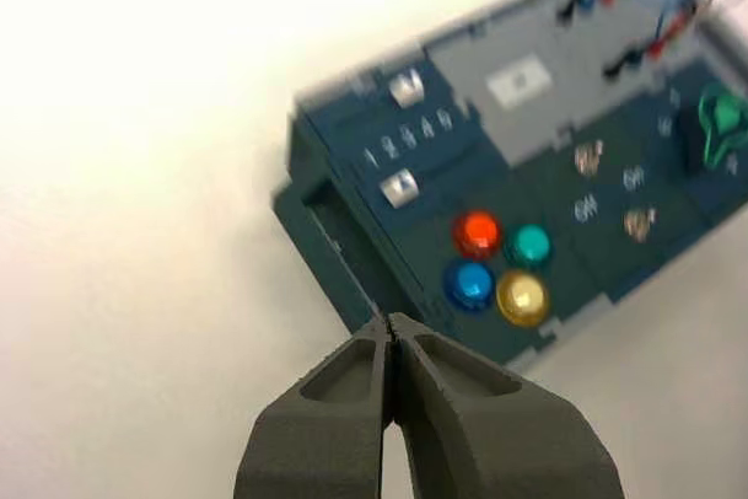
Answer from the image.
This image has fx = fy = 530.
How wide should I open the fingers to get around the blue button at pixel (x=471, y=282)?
2.6 cm
